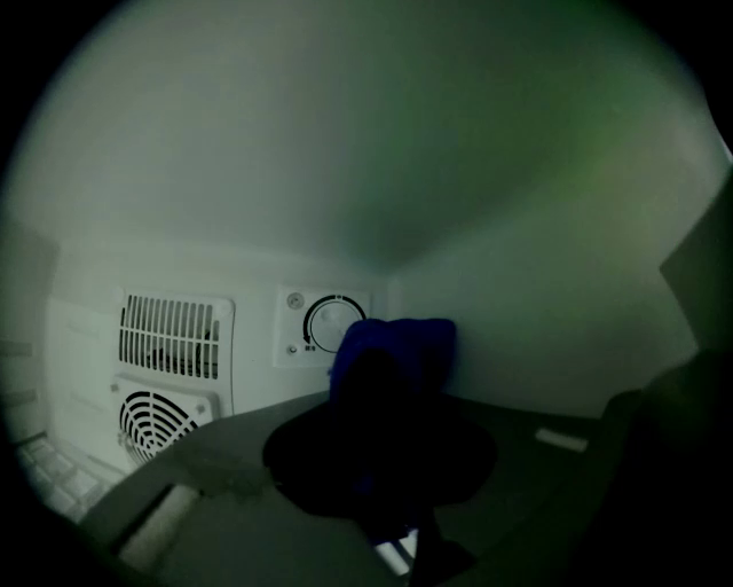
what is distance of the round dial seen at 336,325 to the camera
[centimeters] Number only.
11.5
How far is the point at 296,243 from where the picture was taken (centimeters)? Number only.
9.9
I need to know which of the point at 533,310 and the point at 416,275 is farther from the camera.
point at 416,275
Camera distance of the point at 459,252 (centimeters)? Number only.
8.7
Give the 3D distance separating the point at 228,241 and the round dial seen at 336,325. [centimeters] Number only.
9.0
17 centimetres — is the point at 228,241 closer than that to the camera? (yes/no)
Yes
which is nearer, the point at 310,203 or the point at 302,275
point at 310,203
